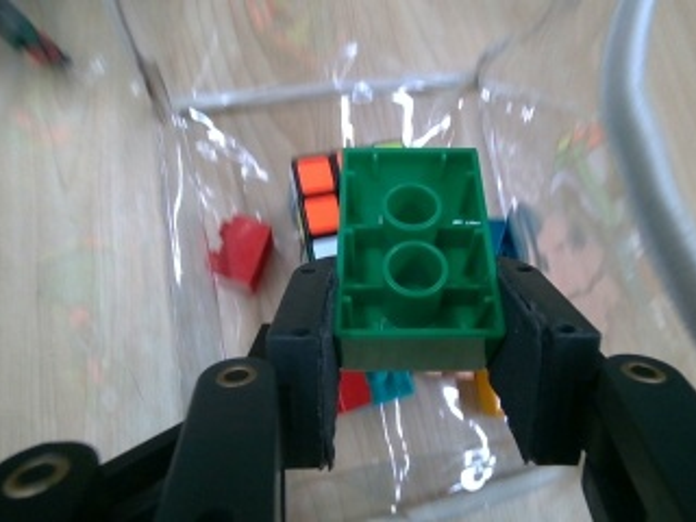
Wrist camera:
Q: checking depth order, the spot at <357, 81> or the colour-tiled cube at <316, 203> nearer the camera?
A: The colour-tiled cube at <316, 203>
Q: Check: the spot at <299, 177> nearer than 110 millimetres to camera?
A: No
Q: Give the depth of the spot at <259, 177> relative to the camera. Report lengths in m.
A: Roughly 0.27 metres
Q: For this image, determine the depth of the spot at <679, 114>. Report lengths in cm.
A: Roughly 32 centimetres
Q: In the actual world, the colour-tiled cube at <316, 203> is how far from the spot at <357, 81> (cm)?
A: Roughly 12 centimetres
